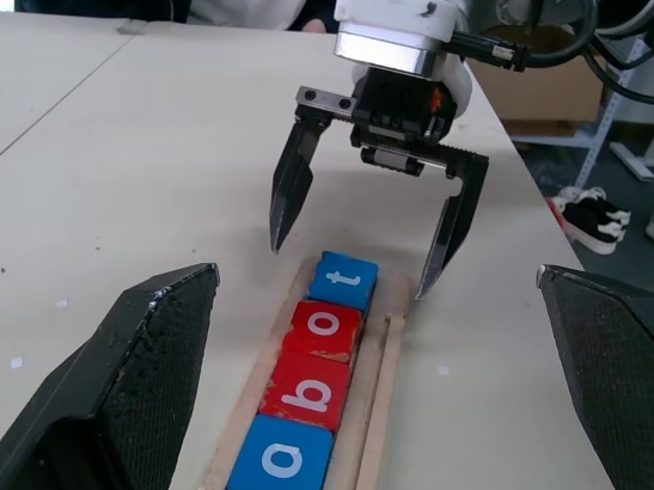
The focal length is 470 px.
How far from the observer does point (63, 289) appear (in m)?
0.230

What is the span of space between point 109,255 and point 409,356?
0.164 m

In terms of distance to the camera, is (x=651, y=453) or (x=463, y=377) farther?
(x=463, y=377)

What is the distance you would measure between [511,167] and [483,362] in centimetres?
19.6

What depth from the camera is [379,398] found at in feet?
0.643

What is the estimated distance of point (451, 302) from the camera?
24.5 cm

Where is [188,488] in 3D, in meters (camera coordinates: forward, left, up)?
(0.164, 0.048, -0.085)

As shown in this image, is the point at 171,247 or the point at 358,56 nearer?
the point at 358,56

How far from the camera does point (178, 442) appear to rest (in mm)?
80

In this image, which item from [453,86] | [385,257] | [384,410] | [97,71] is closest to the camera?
[384,410]

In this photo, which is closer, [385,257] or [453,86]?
[453,86]

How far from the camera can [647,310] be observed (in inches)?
2.78

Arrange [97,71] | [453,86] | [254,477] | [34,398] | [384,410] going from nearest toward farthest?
1. [34,398]
2. [254,477]
3. [384,410]
4. [453,86]
5. [97,71]

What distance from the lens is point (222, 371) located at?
202 mm

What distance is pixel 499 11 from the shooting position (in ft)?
0.795

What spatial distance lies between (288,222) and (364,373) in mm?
92

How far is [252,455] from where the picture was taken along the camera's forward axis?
0.168 m

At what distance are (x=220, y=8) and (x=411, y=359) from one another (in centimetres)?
70.0

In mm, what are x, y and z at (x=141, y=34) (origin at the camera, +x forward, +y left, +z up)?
(543, 214, 244)

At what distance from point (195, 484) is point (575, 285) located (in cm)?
14.4

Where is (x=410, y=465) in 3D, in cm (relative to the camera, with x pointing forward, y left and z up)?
(17.8, -3.2, -8.4)

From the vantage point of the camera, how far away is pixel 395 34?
17.7 cm

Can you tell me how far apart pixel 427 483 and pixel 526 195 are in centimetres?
22.7
